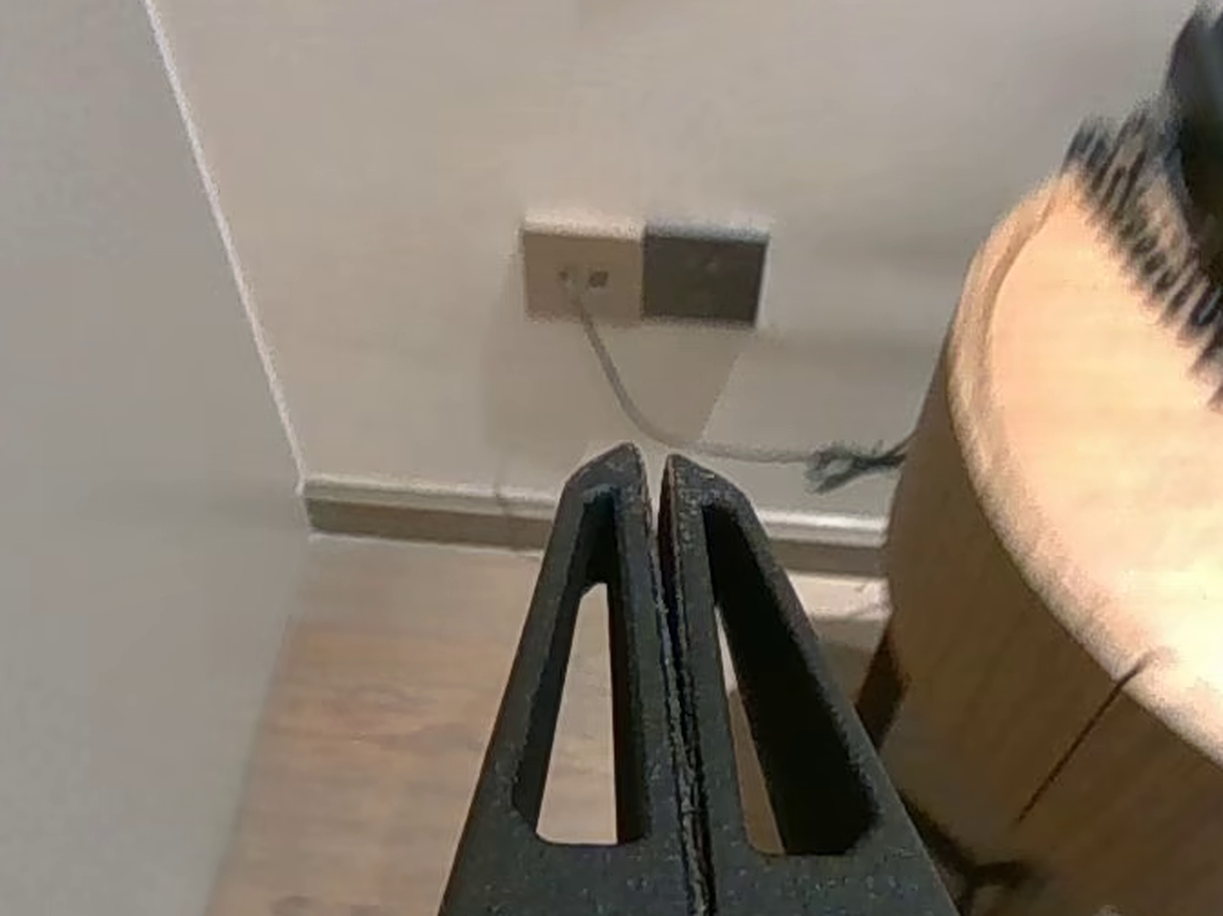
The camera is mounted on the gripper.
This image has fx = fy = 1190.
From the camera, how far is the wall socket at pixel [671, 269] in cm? 83.8 cm
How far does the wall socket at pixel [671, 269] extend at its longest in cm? 16.9 cm
